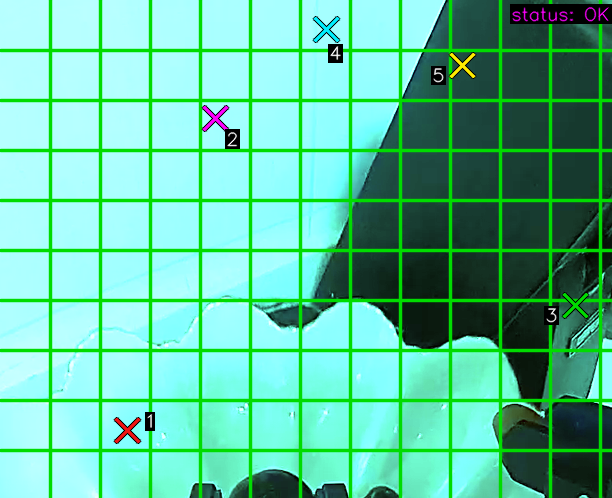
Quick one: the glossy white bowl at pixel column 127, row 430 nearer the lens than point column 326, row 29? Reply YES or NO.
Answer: YES
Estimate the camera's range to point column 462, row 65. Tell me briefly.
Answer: Point column 462, row 65 lies at roughly 9.0in from the camera.
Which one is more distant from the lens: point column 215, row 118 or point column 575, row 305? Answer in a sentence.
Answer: Between point column 215, row 118 and point column 575, row 305, the greater distance from the camera belongs to point column 215, row 118.
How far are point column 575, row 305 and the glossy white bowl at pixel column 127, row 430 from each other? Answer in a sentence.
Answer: Going straight from point column 575, row 305 to the glossy white bowl at pixel column 127, row 430 covers 8.4in.
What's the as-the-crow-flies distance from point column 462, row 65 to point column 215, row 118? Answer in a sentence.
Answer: The distance of point column 462, row 65 from point column 215, row 118 is about 5.2in.
